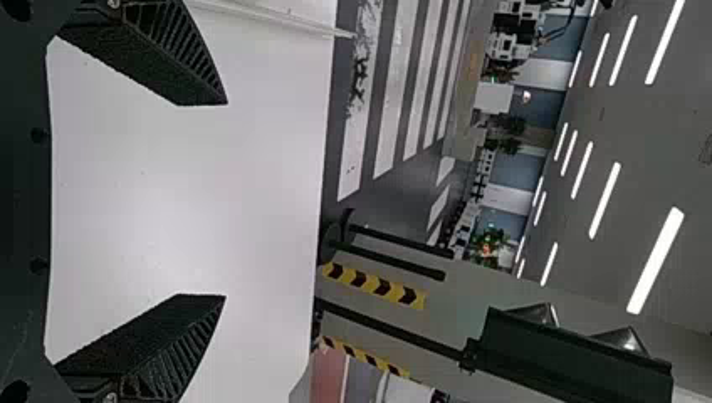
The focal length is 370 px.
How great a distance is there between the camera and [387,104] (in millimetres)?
3239

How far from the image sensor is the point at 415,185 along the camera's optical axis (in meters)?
5.206

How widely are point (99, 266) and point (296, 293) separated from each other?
43.0 centimetres

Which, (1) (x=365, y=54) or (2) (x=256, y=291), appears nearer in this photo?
(2) (x=256, y=291)

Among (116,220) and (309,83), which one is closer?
(116,220)

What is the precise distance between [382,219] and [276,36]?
11.819ft

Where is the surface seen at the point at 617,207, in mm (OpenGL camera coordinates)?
(3688, -107, -5104)

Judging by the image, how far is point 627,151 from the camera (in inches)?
208.19

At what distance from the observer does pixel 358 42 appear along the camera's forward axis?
240.5 cm

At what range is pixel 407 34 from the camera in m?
3.265

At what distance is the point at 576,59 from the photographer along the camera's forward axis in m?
12.644

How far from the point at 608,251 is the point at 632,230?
65.5cm

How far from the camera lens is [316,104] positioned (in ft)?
2.036

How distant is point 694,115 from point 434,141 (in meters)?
2.959

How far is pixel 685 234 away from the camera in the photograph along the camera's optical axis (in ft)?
10.443

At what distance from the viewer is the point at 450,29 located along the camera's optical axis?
478.5 cm

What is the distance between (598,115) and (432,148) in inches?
175.10

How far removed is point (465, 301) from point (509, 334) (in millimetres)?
975

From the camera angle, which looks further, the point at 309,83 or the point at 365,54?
the point at 365,54

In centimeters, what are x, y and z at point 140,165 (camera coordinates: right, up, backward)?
(-21.0, 3.4, -35.2)

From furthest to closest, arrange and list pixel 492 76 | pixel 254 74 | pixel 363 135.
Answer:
pixel 492 76
pixel 363 135
pixel 254 74

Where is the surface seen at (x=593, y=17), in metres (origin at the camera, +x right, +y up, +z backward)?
(7.657, 5.889, -11.632)

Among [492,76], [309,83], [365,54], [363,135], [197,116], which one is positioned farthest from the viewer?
[492,76]
